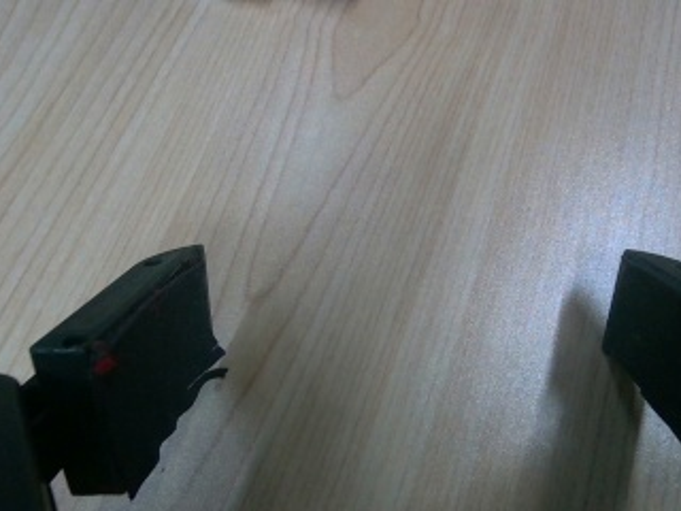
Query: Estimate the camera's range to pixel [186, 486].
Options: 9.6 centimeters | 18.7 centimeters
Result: 9.6 centimeters
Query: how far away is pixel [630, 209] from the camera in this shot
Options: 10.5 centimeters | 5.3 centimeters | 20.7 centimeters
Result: 10.5 centimeters
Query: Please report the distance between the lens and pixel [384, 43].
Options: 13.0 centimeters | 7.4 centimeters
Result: 13.0 centimeters
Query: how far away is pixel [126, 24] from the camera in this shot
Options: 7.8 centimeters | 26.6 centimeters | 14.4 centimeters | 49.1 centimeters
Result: 14.4 centimeters
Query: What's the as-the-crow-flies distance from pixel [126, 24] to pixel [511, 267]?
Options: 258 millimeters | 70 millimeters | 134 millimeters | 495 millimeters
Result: 134 millimeters
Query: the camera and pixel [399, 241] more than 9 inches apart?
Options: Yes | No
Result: No
